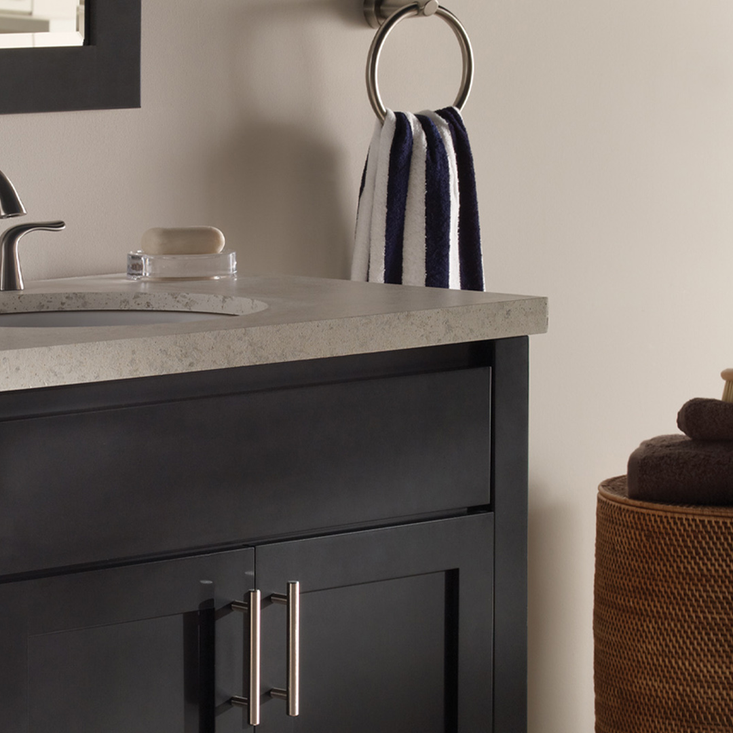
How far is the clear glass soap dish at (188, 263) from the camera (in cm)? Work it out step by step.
Edges: (126, 265), (236, 265)
Actual size ~ 14.1 cm
Size in the image = 236 - 126 = 110 px
Focal length ~ 3210 px
Distance = focal length * actual size / size in the image = 3210 * 14.1 / 110 = 411.5 cm
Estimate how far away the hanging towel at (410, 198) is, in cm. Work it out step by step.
Edges: (423, 110), (425, 286)
Actual size ~ 23.9 cm
Size in the image = sqrt((425 - 423)**2 + (286 - 110)**2) = 176 px
Distance = focal length * actual size / size in the image = 3210 * 23.9 / 176 = 435.9 cm
